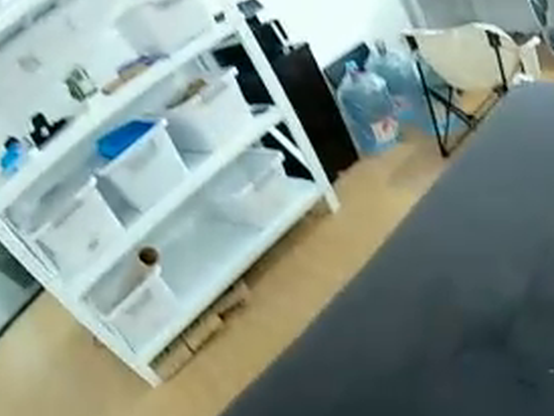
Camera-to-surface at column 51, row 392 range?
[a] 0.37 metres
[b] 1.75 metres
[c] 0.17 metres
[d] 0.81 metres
b
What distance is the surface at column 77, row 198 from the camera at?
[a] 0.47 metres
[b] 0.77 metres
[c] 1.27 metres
c
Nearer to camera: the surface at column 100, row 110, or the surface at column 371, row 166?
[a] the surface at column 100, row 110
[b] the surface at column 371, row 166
a
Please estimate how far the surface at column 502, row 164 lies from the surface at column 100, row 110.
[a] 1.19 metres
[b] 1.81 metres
a
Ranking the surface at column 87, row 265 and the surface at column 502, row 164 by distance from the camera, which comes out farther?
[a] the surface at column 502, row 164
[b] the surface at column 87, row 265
b
